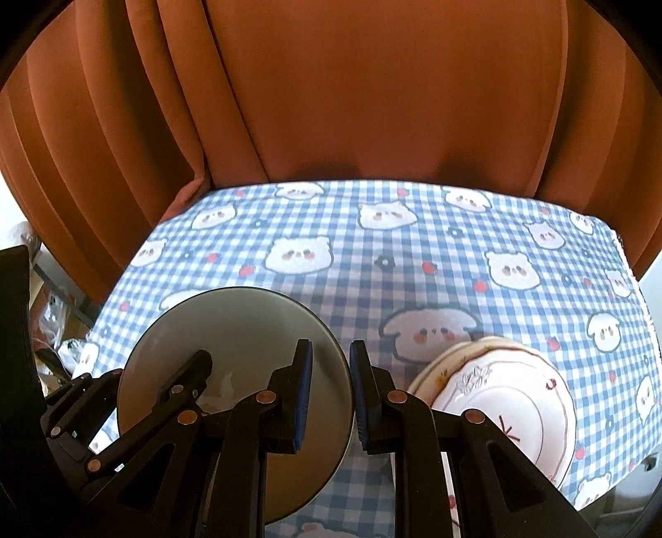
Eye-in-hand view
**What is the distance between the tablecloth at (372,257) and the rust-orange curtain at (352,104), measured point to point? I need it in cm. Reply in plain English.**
Best guess: 26.7 centimetres.

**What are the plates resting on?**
A checked cloth with cartoon animal faces.

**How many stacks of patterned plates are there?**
There is one stack of patterned plates.

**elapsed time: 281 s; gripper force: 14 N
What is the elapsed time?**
The elapsed time is 281 s.

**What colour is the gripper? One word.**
Black.

